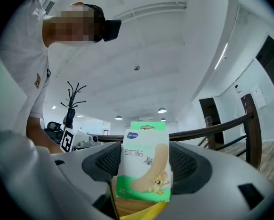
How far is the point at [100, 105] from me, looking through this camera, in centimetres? 603.2 cm.
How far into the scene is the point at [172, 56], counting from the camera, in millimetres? 2303 mm, roughly.
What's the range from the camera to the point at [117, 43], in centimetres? The camera is 195.9 cm from the point at [117, 43].
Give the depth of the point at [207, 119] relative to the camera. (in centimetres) Roughly 157.2 cm from the viewpoint.
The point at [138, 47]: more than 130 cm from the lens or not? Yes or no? yes
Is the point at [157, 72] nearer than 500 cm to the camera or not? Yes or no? yes
